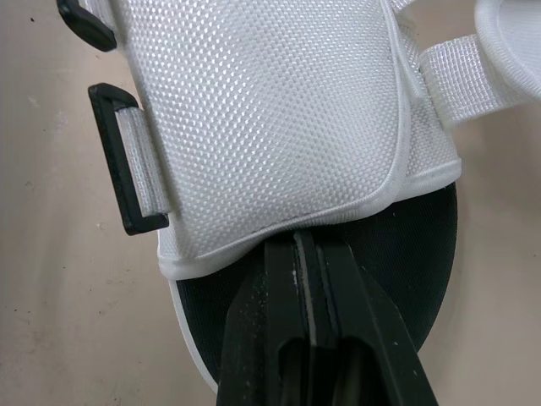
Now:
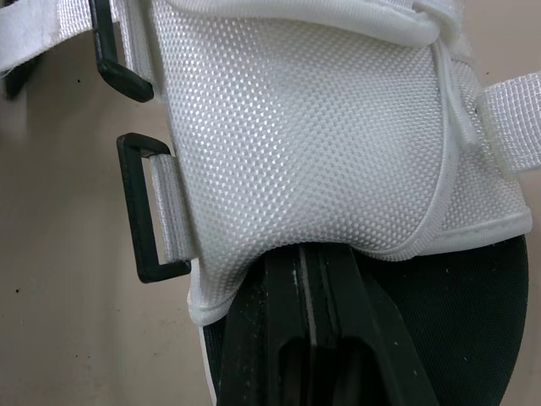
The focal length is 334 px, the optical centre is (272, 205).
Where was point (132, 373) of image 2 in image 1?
[75, 329]
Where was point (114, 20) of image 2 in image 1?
out of view
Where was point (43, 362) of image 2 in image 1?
out of view
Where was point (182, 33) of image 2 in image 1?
out of view
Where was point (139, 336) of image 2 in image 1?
[84, 293]
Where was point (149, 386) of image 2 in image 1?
[92, 343]
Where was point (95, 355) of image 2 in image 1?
[37, 310]
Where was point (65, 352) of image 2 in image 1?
[2, 305]
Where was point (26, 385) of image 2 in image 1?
out of view
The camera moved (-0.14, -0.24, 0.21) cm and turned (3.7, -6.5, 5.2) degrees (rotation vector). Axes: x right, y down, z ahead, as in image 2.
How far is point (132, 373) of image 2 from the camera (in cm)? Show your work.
Same point in image 1: (75, 329)
Lens distortion: small
Without the rotation = (75, 329) rotated by (-3.7, 6.5, -5.2) degrees = (131, 362)
Disparity in y = 362 − 373 = -11 px
Pixels from centre = 362 − 205 = 157 px
Depth = (focal length × move down − pixels from centre × move ahead) / disparity = (334 × (-0.24) − 157 × 0.21) / (-11) = (-80.16 − 32.97) / (-11) = -113.13 / (-11) = 10.3 cm
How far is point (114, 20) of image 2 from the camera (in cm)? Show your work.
Same point in image 1: out of view, so can't triangulate
Depth by eye ≈ 7.8 cm
